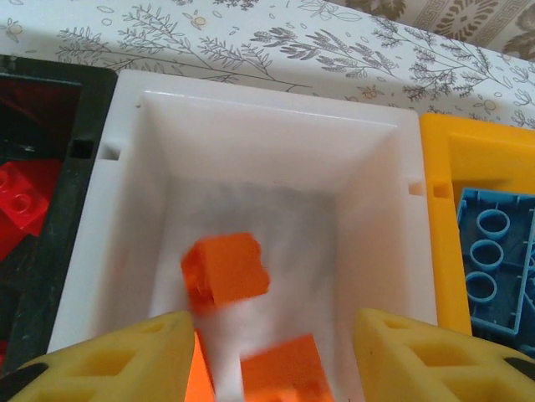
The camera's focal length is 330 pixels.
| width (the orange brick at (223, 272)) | 28 millimetres |
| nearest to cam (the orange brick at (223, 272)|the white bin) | the orange brick |
